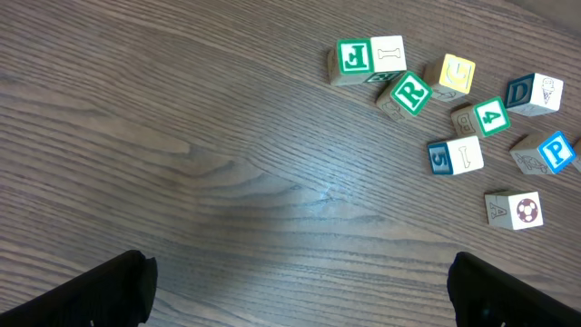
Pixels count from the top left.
Work out how far left or right the cropped cube at column 533, row 91 is from the claw. I need it in cm. Leave out the unit. Positive means right.
22.2

What distance is the cropped cube at column 533, row 91 from the camera at, in cm? Leave out the unit.
26.8

For the hand to aim right at the cropped cube at column 533, row 91, up or down according to its camera?
up

